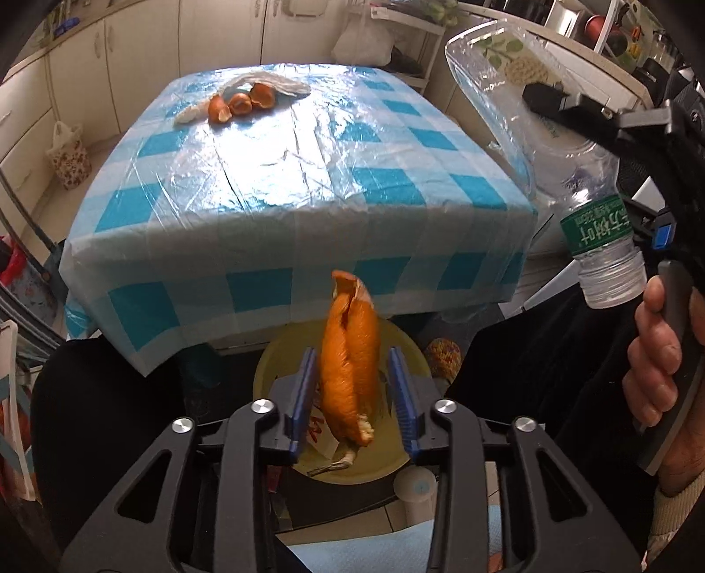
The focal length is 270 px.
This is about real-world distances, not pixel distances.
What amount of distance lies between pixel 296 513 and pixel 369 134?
641mm

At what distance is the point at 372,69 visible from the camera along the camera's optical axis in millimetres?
488

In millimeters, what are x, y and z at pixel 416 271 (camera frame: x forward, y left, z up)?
(278, -69, 15)

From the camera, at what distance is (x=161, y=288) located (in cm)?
18.3

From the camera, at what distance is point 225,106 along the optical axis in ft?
0.848

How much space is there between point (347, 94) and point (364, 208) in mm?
293

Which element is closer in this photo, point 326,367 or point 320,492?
point 326,367

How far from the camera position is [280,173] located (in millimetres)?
209

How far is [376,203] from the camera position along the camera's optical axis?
0.207 metres

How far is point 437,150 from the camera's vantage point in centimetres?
29.2

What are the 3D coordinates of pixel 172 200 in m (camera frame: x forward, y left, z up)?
(0.171, 0.139, 0.066)

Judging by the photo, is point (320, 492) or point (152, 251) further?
point (320, 492)

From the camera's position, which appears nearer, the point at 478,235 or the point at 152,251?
the point at 152,251

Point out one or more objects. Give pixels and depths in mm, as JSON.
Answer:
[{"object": "yellow trash bin", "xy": [397, 459], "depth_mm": 275}, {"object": "long orange peel", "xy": [348, 366], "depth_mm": 102}, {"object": "table", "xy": [273, 185], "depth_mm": 199}]

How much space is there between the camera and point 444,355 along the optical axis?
0.566m

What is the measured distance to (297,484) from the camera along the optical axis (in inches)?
16.33

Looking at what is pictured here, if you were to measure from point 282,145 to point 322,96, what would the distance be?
0.181 m

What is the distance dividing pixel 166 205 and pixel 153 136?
0.159m
